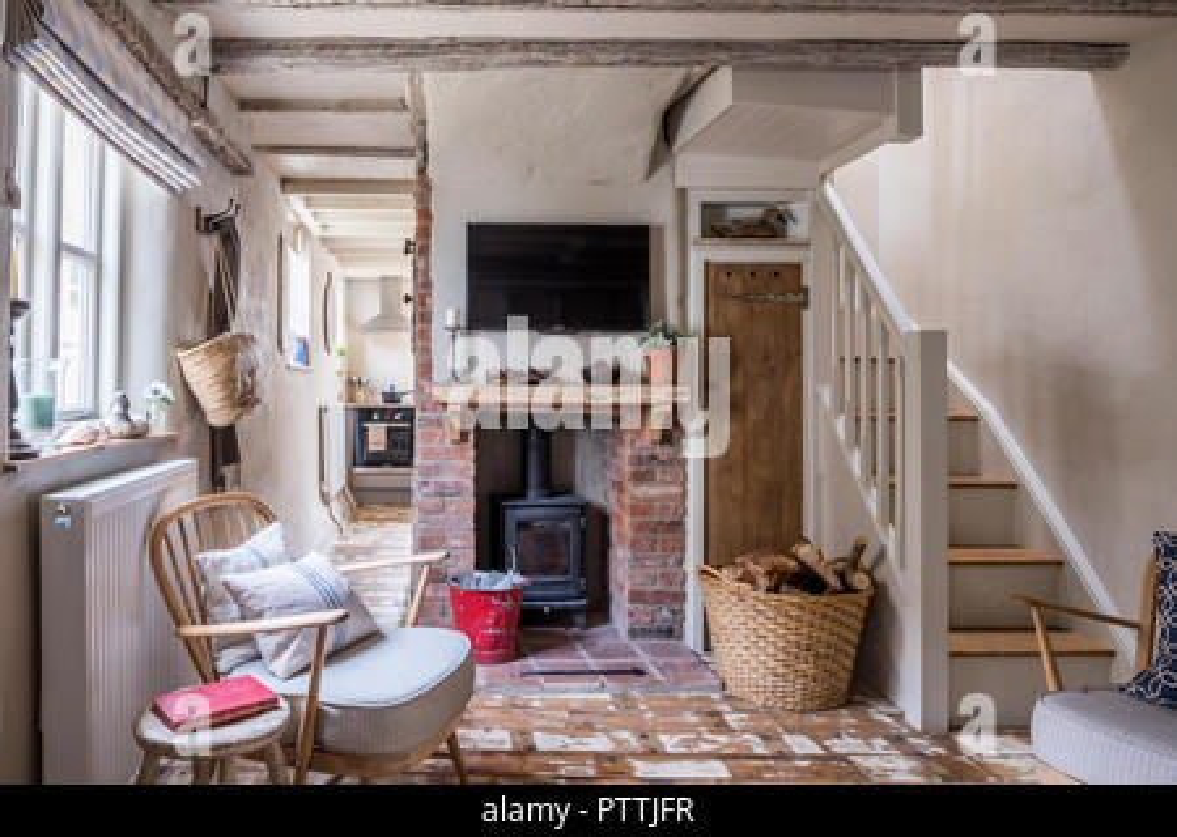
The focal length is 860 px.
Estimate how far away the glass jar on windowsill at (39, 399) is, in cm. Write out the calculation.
Edge pixels: (34, 359), (34, 446)
Physical span ≈ 22.1 cm
Apparent span = 446 − 359 = 87 px
Depth = focal length × physical span / apparent span = 860 × 22.1 / 87 = 218.5 cm
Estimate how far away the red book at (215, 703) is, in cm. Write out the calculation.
Edge pixels: (156, 717), (274, 691)
Physical span ≈ 27.3 cm
Apparent span = √((274 − 156)² + (717 − 691)²) = 121 px
Depth = focal length × physical span / apparent span = 860 × 27.3 / 121 = 194.0 cm
